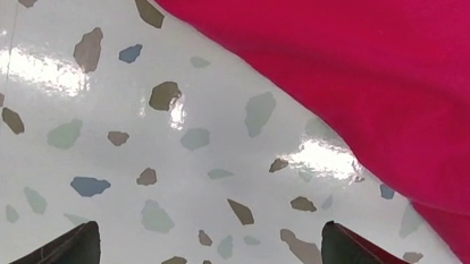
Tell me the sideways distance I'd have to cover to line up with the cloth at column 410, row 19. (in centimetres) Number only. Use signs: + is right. +8.2
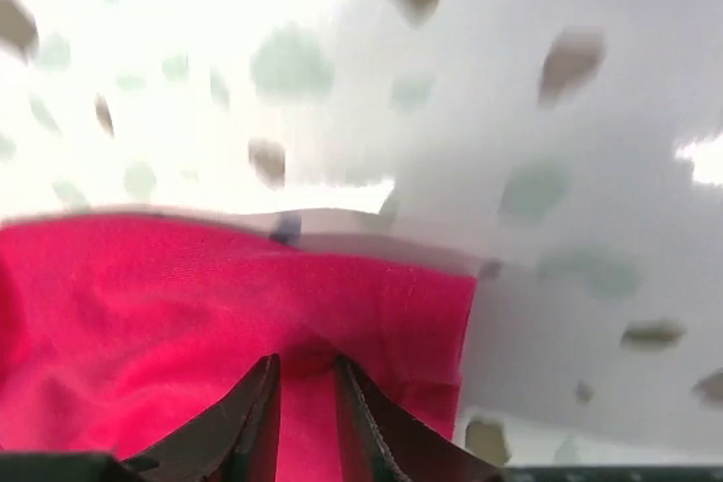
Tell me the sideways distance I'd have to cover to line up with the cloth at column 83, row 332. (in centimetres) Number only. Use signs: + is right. -7.8
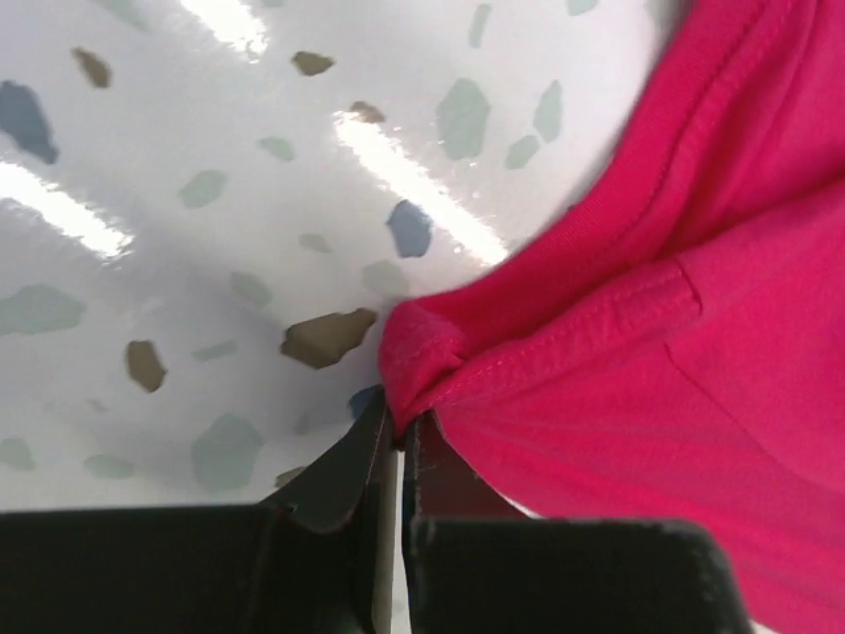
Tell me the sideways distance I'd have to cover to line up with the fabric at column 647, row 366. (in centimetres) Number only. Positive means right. +8.0
